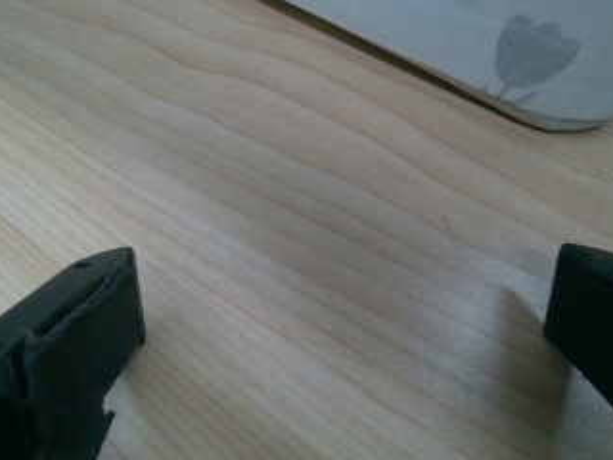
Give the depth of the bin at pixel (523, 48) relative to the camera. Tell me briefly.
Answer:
Depth: 103mm.
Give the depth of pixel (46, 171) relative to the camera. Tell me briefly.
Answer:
Depth: 116mm.
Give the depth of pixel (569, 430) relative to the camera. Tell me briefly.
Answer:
Depth: 87mm.
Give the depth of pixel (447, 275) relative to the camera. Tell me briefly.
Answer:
Depth: 102mm.
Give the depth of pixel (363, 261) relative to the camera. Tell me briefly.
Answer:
Depth: 104mm.
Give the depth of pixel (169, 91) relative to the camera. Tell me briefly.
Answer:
Depth: 129mm.
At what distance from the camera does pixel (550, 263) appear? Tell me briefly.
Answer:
Around 103mm.
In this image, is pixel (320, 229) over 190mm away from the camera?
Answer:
nope
